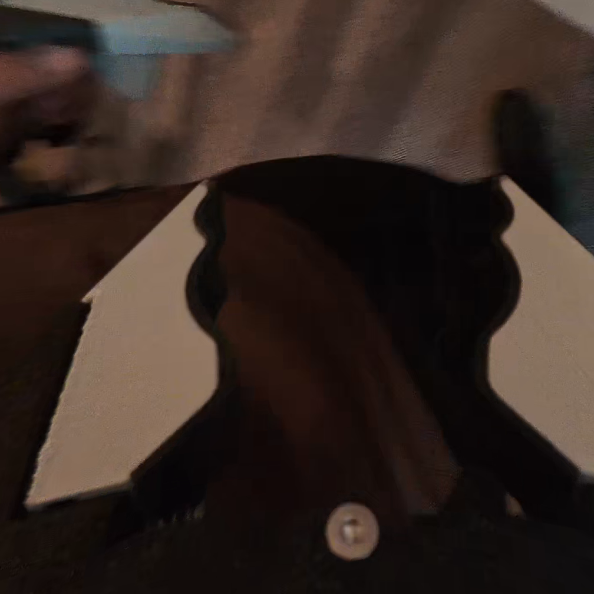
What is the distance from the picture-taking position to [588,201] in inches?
30.44

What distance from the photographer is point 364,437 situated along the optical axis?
174mm

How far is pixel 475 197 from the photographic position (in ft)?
1.201

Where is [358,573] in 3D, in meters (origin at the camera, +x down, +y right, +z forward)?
(0.029, 0.007, 0.056)

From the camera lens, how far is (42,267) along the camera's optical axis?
0.669 feet

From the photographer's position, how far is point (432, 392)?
0.197 m

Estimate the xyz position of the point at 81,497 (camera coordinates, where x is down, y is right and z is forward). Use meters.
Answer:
(0.024, -0.026, 0.067)

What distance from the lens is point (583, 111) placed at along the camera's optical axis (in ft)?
2.390

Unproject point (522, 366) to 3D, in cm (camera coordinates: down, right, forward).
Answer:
(1.1, 3.7, 7.5)

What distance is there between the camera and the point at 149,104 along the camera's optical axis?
6.548ft

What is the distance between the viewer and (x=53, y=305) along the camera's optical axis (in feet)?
0.623

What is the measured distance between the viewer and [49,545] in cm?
6.3
